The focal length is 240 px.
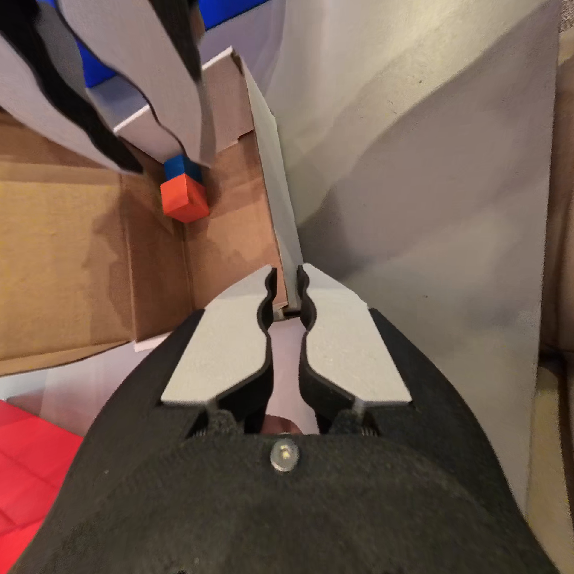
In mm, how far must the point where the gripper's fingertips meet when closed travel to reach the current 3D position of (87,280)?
122

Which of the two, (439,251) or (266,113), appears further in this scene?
(266,113)

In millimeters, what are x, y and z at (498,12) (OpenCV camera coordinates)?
(119, -154, 135)

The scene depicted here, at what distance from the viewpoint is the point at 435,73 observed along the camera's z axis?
0.146m

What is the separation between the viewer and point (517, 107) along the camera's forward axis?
0.128 m

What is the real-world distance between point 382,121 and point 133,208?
177 millimetres

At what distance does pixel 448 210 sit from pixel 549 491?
0.511 feet

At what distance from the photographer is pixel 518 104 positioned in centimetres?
12.8

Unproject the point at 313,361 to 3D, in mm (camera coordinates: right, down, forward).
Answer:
(8, 23, 73)

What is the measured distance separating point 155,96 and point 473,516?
0.155 metres

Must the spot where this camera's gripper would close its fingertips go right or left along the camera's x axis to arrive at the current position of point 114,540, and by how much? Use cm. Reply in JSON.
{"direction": "left", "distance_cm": 2.8}

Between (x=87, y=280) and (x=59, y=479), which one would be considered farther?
(x=59, y=479)

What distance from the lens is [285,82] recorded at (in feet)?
0.618

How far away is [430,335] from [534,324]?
0.045 m

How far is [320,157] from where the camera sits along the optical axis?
0.171 meters

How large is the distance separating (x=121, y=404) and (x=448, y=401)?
0.084 m

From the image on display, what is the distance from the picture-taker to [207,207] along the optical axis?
196 mm

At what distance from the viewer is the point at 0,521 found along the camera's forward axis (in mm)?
141

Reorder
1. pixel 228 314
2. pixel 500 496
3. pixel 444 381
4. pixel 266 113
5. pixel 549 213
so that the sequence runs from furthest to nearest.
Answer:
pixel 266 113 > pixel 549 213 > pixel 228 314 > pixel 444 381 > pixel 500 496

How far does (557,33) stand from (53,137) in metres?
0.256

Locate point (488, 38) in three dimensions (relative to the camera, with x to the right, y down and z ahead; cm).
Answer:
(11.4, -14.1, 13.6)

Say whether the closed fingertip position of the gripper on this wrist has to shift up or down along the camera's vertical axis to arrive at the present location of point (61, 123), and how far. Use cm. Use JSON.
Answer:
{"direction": "up", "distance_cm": 6.2}

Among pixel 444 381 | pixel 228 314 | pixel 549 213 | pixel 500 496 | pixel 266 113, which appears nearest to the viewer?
pixel 500 496

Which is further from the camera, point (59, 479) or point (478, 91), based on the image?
point (59, 479)

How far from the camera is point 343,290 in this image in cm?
10.4

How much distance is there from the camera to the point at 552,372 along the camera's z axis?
0.159 metres

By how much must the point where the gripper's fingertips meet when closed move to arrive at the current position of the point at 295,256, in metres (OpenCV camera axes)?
(0.005, -0.009, 0.006)
